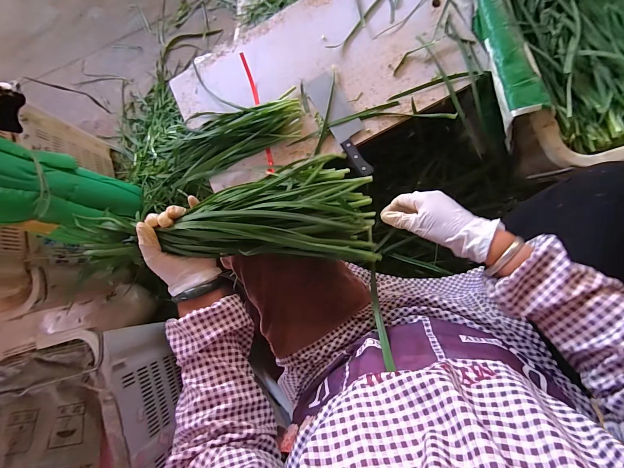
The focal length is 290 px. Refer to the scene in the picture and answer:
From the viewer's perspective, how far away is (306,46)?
2.328 feet

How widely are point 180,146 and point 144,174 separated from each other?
22.1cm

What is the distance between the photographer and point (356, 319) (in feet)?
1.66

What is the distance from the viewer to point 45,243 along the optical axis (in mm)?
736

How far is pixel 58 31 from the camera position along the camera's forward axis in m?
1.19

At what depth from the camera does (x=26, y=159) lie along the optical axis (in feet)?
1.86

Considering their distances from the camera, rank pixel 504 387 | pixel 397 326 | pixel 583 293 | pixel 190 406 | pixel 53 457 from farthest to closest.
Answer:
pixel 53 457
pixel 397 326
pixel 190 406
pixel 583 293
pixel 504 387

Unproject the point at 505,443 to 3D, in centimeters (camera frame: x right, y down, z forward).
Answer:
(15.0, 16.3, 22.7)

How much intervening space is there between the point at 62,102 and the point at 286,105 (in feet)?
3.67

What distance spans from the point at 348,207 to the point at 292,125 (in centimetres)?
31.2

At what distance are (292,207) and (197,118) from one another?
18.44 inches

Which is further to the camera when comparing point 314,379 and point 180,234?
point 314,379

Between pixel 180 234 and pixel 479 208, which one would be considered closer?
pixel 180 234

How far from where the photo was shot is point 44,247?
731 millimetres

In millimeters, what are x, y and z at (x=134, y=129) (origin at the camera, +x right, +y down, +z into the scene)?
(-670, -397, 1105)

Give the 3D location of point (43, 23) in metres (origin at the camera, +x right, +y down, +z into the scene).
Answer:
(-1.097, -0.861, 1.193)

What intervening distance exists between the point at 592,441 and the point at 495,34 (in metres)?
0.65

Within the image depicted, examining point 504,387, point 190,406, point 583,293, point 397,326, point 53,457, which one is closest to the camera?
point 504,387

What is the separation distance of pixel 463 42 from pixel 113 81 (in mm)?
1230

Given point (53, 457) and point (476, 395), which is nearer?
point (476, 395)

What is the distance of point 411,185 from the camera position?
2.379 feet

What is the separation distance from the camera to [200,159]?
0.69 meters

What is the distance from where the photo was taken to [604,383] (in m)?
0.30
